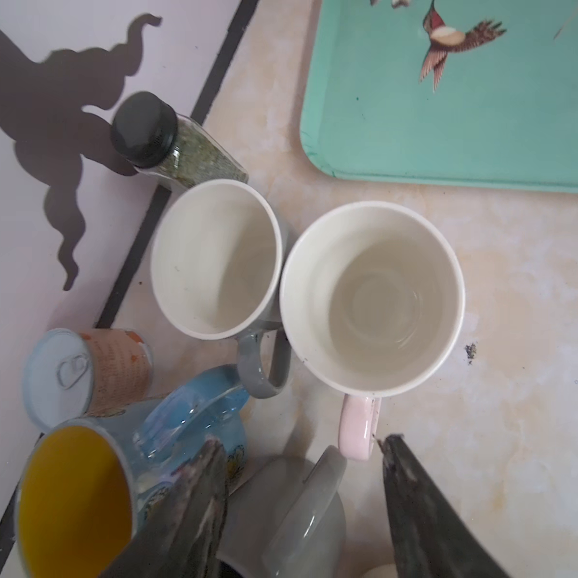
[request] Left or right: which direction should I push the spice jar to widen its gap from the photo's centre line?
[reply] left
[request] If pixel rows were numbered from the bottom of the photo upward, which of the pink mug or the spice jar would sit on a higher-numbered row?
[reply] the spice jar
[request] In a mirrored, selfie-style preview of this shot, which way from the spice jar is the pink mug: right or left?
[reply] left
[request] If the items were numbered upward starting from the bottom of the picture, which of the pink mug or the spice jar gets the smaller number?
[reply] the pink mug
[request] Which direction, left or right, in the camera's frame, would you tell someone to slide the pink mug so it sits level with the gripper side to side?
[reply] left
